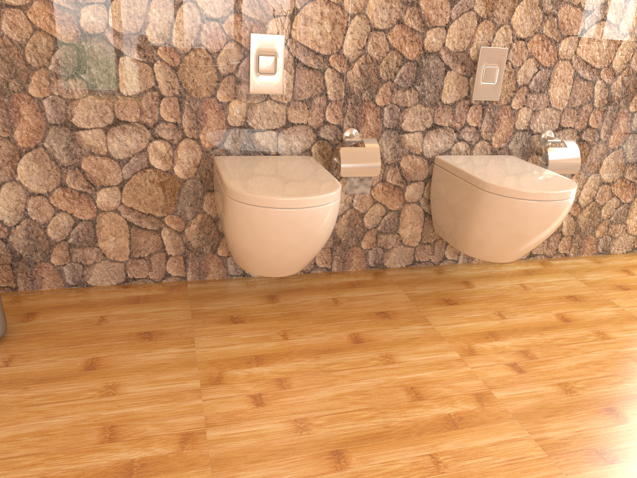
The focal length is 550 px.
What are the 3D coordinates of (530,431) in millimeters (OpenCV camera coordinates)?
(571, 518, 1488)

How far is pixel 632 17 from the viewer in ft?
7.35

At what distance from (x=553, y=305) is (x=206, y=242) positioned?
1.38m

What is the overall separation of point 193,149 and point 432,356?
1088 mm

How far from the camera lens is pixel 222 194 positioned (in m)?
1.75

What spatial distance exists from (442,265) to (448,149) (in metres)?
0.52

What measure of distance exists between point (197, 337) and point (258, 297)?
347 millimetres

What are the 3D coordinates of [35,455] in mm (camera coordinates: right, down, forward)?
(-667, 509, 1299)

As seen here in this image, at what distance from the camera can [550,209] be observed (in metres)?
1.85

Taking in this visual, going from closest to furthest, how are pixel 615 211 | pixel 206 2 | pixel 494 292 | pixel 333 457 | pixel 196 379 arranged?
pixel 333 457 < pixel 196 379 < pixel 206 2 < pixel 494 292 < pixel 615 211

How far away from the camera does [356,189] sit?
204cm

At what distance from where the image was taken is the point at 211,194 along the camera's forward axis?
6.70 feet

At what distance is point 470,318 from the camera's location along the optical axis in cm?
204

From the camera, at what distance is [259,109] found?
1972mm

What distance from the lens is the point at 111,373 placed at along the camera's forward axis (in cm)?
160

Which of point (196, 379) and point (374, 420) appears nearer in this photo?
point (374, 420)

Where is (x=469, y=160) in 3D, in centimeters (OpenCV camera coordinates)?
(59, -31, 217)

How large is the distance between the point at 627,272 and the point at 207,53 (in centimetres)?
207

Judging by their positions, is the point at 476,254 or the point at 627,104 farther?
the point at 627,104

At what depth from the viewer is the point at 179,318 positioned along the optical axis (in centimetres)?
191

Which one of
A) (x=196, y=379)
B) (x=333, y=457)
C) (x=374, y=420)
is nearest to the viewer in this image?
(x=333, y=457)

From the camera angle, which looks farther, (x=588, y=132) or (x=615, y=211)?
(x=615, y=211)

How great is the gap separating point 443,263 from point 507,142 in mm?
579
